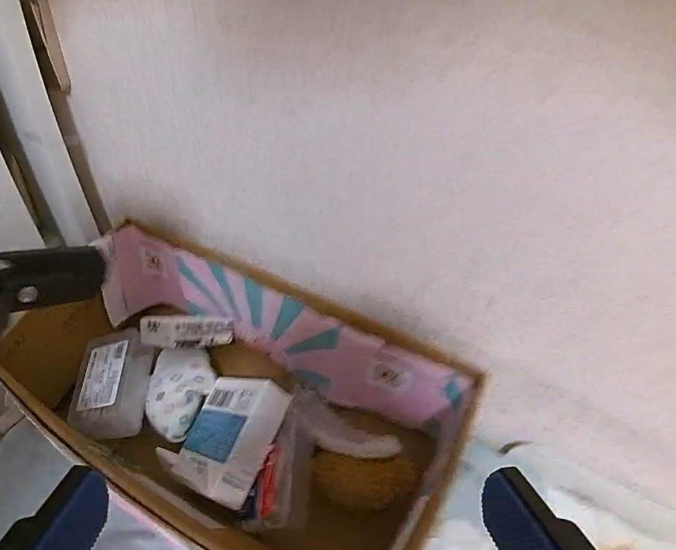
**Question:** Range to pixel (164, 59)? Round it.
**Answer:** Measured from the camera, pixel (164, 59) is 0.24 m away.

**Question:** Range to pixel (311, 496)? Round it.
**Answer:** Measured from the camera, pixel (311, 496) is 0.29 m away.

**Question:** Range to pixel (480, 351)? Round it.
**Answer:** Measured from the camera, pixel (480, 351) is 0.27 m away.

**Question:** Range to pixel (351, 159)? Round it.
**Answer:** Measured from the camera, pixel (351, 159) is 0.23 m away.

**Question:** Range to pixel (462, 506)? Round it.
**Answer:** Measured from the camera, pixel (462, 506) is 0.29 m away.

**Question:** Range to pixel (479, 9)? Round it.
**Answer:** Measured from the camera, pixel (479, 9) is 0.15 m away.

